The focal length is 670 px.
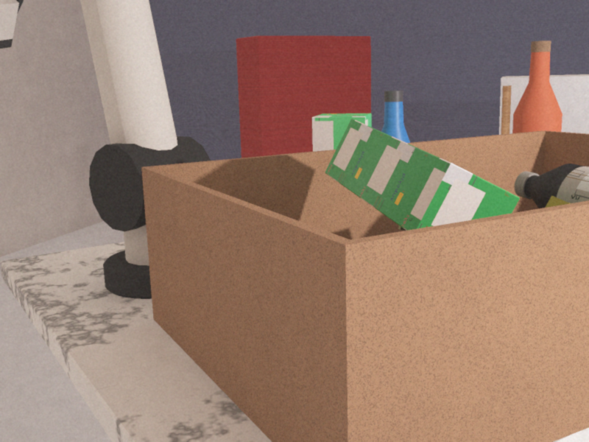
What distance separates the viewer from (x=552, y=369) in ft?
1.527

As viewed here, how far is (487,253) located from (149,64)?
53.9cm

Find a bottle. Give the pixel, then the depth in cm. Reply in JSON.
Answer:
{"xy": [555, 184], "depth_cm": 69.9}

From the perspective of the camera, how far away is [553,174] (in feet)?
2.323

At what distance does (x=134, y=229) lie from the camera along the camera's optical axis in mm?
830

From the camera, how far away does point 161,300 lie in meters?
0.707

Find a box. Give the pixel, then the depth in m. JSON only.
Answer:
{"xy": [412, 181], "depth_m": 0.557}

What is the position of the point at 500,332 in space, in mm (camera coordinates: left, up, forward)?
(-133, -72, 434)

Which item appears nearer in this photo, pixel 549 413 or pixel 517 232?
pixel 517 232

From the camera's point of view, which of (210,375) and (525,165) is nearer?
(210,375)

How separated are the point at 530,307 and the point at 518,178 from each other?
1.157ft

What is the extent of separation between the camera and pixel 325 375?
40.5 cm

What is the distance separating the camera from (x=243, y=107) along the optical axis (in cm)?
286.3

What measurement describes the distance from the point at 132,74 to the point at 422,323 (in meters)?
0.540

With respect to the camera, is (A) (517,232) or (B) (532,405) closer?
(A) (517,232)

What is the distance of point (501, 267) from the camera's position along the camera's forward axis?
0.424 m

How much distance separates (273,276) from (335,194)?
1.250ft

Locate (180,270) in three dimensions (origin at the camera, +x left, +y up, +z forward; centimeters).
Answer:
(10.7, -4.7, 63.4)

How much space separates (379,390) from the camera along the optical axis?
39.4 cm
